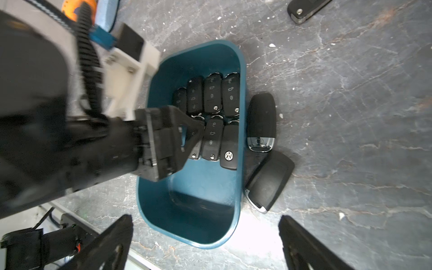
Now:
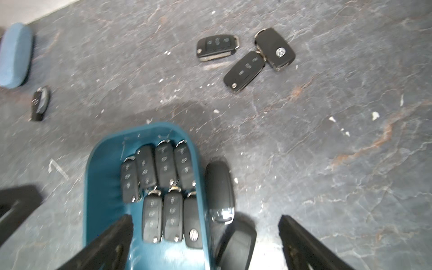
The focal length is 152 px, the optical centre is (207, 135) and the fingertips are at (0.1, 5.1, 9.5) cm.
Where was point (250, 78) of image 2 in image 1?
[321, 3]
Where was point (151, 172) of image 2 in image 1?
[198, 99]
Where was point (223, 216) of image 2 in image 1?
[261, 144]
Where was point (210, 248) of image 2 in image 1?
[243, 171]
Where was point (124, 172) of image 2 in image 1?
[176, 98]
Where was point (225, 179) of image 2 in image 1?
[270, 110]
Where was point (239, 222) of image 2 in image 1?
[277, 153]
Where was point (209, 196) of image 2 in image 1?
[250, 125]
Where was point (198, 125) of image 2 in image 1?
[249, 61]
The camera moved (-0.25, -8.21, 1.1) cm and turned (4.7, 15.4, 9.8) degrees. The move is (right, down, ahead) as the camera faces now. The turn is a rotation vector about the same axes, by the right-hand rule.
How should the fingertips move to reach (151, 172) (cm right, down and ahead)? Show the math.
In image 1: (198, 99)
Lens distortion: small, but non-square pixels can throw off triangulation
Estimated depth ≈ 24.0 cm
Right of the camera ≈ -9.0 cm
Down from the camera ≈ 5.5 cm
From the fingertips = (right, down, depth) − fingertips = (-9.0, 5.5, 24.0) − (0.1, 5.1, 9.5) = (-9.1, 0.4, 14.5) cm
Between the fingers? no
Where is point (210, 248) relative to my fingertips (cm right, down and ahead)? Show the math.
In image 1: (243, 171)
Lens distortion: small
Without the rotation = (243, 171) rotated by (-4.7, -15.4, -9.8) degrees = (209, 180)
Shift in y = 180 − 248 = -68 px
Pixels from centre = 180 − 135 = 45 px
Depth = (focal length × move down − pixels from centre × move ahead) / shift = (152 × (-8.21) − 45 × 1.1) / (-68) = (-1247.92 − 49.5) / (-68) = -1297.42 / (-68) = 19.1 cm
Right of the camera ≈ 0.3 cm
Down from the camera ≈ 13.3 cm
From the fingertips = (right, down, depth) − fingertips = (0.3, 13.3, 19.1) − (0.1, 5.1, 9.5) = (0.2, 8.2, 9.6) cm
Between the fingers? no
